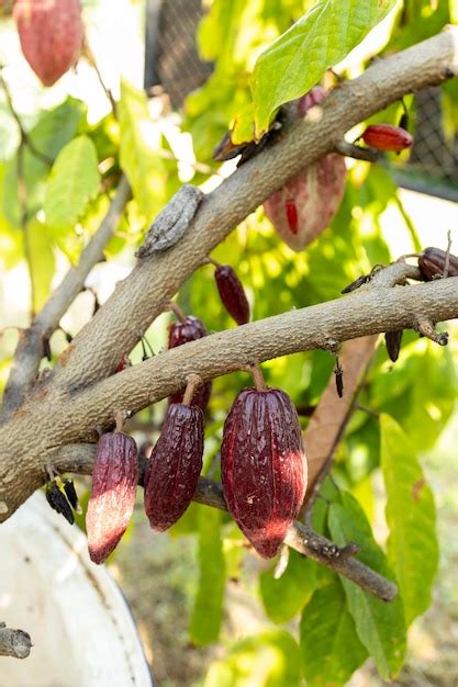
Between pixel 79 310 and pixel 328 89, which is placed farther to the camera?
pixel 79 310

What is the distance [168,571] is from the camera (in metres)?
2.15

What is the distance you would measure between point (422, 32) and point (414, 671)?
4.43 ft

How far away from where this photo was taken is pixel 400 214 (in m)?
1.14

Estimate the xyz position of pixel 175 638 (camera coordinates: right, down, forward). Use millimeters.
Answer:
(-127, 697, 1897)

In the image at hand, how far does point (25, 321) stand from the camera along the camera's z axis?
10.7 feet

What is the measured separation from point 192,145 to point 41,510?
63 cm

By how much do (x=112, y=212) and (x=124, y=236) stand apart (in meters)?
0.05

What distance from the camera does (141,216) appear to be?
3.47 ft

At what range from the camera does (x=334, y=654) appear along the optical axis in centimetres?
88

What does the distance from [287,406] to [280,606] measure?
1.57 ft

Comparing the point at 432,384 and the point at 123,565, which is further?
the point at 123,565

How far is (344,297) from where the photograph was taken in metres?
0.58

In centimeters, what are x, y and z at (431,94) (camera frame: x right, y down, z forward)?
(82, -101, 326)

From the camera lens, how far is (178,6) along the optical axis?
3.36 meters

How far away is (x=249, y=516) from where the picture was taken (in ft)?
1.90

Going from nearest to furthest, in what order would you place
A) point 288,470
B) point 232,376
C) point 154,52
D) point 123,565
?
point 288,470 → point 232,376 → point 123,565 → point 154,52

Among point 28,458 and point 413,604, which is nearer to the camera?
point 28,458

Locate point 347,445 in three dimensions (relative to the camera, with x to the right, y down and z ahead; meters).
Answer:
(0.19, 0.16, 1.28)

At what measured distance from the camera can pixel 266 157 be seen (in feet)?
2.57

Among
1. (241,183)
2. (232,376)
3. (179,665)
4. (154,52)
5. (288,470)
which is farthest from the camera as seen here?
(154,52)

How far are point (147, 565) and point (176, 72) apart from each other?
1873 mm

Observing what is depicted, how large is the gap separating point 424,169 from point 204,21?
244 centimetres
